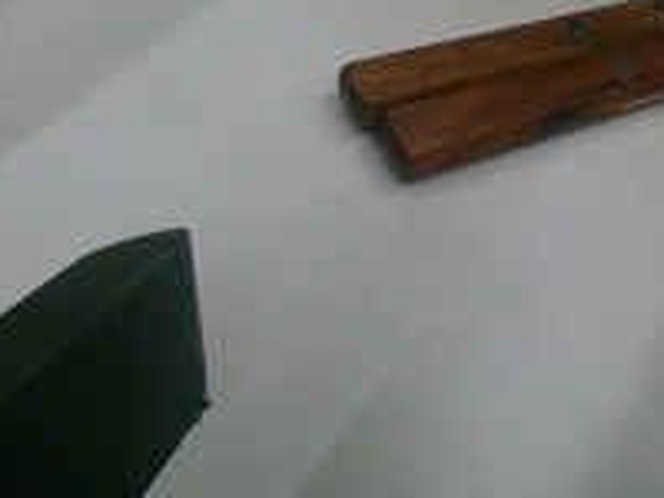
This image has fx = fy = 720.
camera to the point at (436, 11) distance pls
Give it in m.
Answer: ~0.194 metres
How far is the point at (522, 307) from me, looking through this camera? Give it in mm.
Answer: ~141 millimetres
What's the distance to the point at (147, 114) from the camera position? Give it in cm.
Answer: ~17.5 centimetres
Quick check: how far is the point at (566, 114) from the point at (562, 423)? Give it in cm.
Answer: ~7.1 centimetres
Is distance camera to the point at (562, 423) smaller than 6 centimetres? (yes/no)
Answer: No
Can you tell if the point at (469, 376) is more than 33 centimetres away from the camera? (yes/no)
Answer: No
